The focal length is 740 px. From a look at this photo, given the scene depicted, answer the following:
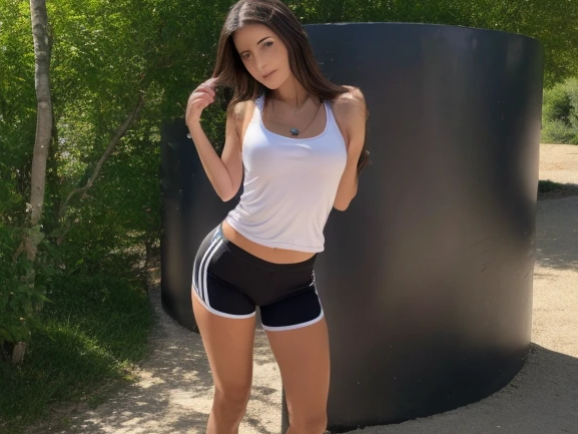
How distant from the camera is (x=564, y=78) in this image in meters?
14.4

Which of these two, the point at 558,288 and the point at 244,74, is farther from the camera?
the point at 558,288

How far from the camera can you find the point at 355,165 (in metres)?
2.34

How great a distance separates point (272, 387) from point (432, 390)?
3.35 ft

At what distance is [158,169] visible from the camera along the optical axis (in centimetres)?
610

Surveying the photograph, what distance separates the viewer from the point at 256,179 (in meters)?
2.13

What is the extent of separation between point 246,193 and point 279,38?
47 cm

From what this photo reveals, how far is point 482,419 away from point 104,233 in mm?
3592

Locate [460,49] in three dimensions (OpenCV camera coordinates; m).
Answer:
(0.80, -0.78, 3.49)

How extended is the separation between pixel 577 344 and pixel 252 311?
3510mm

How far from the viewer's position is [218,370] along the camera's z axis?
7.46 ft

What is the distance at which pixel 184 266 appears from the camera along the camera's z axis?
5.34m

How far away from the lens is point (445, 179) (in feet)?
11.5

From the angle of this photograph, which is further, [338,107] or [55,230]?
[55,230]

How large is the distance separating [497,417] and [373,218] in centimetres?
127

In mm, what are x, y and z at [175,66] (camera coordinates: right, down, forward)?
(-805, -1065, 5191)

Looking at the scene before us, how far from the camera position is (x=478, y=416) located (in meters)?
3.75

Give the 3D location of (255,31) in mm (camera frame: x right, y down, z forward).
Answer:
(-98, -545, 2166)

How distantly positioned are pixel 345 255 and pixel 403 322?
0.45 m

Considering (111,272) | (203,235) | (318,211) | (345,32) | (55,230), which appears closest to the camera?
(318,211)

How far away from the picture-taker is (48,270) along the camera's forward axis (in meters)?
4.11

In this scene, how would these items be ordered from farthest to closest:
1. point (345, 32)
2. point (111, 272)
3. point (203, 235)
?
point (111, 272) > point (203, 235) > point (345, 32)

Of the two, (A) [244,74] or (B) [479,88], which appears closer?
(A) [244,74]
